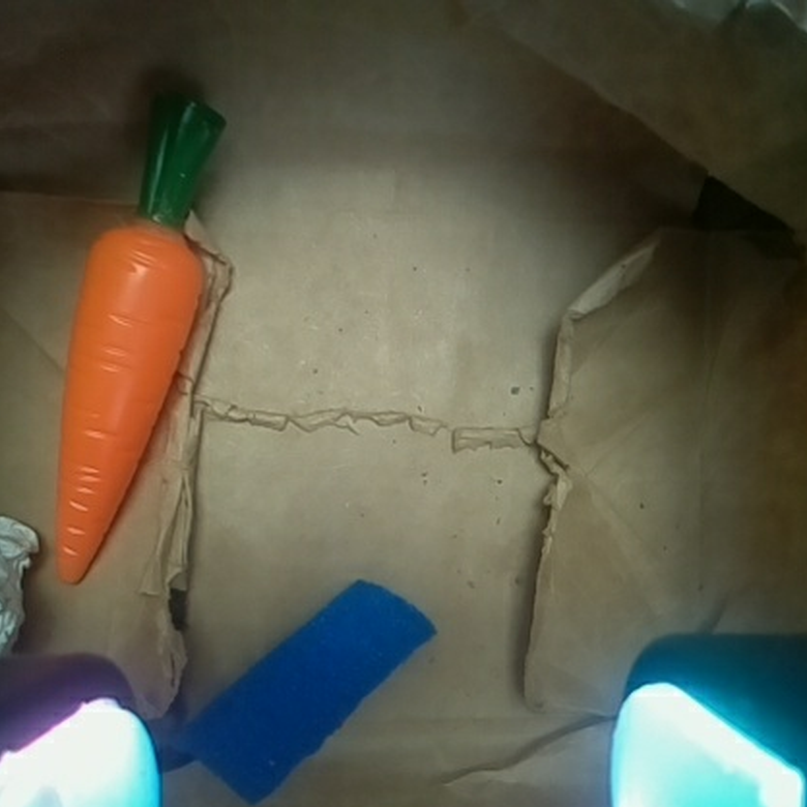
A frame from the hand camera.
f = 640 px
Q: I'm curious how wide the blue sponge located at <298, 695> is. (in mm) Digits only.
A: 27
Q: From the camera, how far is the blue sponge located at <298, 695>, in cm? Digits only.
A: 16.9
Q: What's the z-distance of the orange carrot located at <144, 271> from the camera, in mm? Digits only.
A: 155
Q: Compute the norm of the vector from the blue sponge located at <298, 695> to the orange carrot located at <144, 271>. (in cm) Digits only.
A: 11.5
